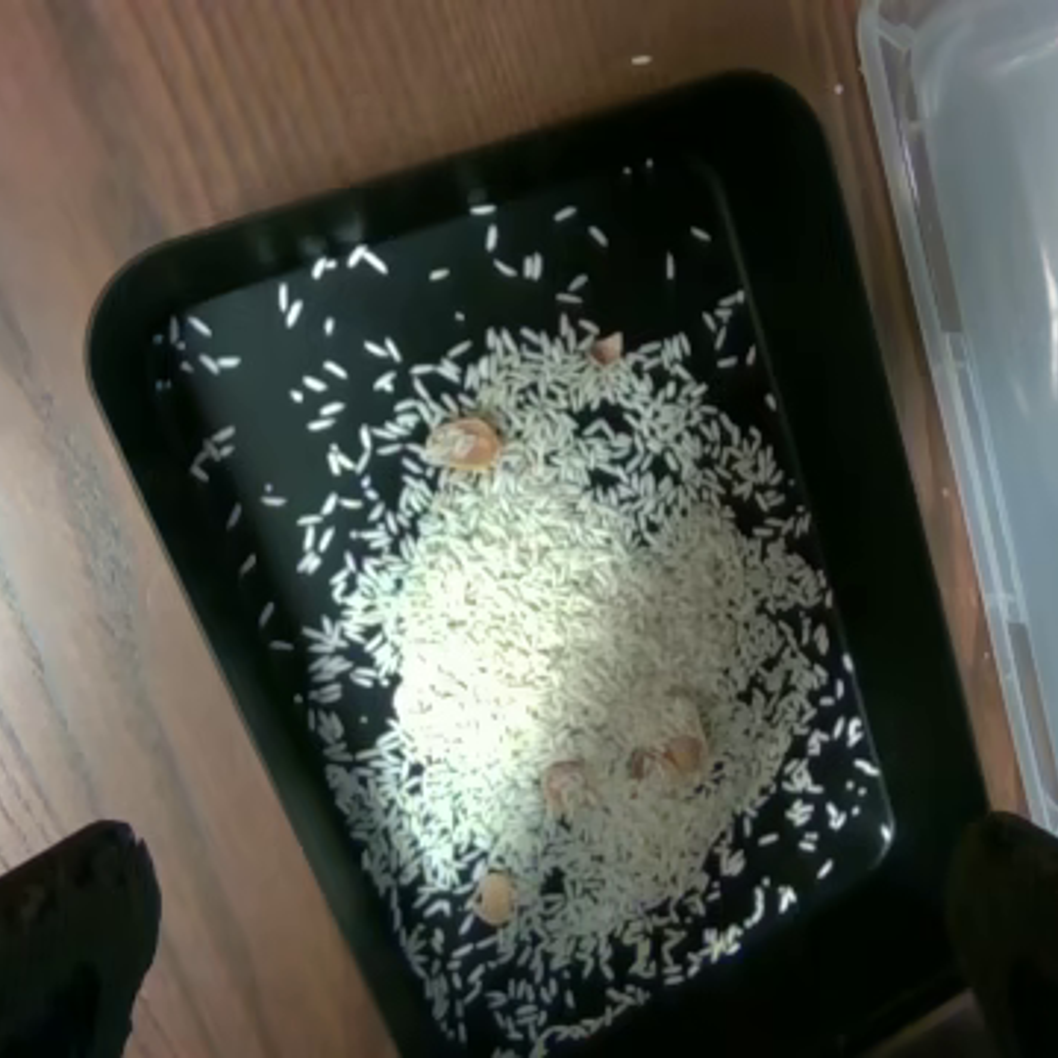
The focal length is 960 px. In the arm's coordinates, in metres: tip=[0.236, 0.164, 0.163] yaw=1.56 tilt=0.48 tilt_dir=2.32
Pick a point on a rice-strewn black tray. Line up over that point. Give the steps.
Rice-strewn black tray: pixel (709, 160)
Spot straight below the gripper: (316, 572)
Gap right in the image ≈ 0.113 m
Gap up in the image ≈ 0.116 m
Image right, in the arm's axes = (cos(yaw), sin(yaw)) = (cos(1.56), sin(1.56)) = (0.011, 1.000)
Image up, in the arm's axes = (-sin(yaw), cos(yaw)) = (-1.000, 0.011)
Move = gap right × image right + gap up × image up = 0.113 × (0.011, 1.000) + 0.116 × (-1.000, 0.011) = (-0.115, 0.114) m
Target = tip + move = (0.236, 0.164) + (-0.115, 0.114) = (0.121, 0.278) m
Distance to move = √((-0.115)² + 0.114²) = 0.162 m
Lined up before the move (within 0.02 m)? 0.162 ≥ 0.02, so no
